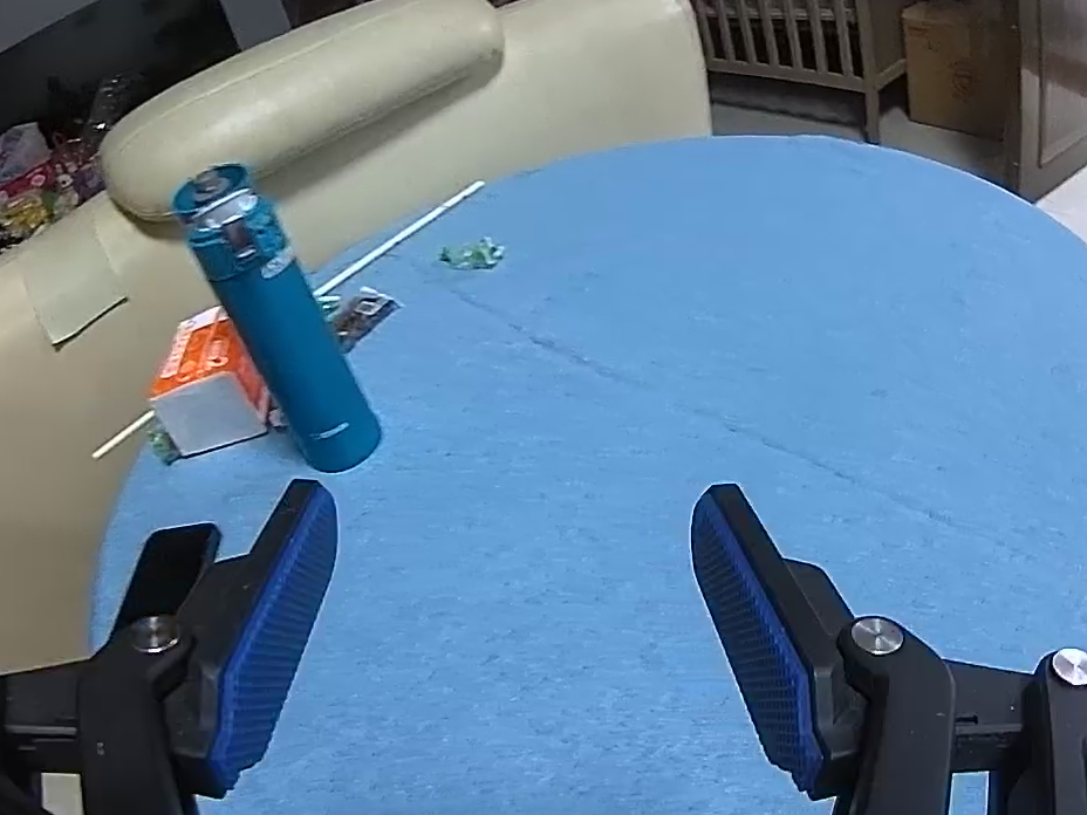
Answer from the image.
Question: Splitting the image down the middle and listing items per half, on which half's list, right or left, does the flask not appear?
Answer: Right

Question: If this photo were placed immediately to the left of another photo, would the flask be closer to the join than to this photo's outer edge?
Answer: No

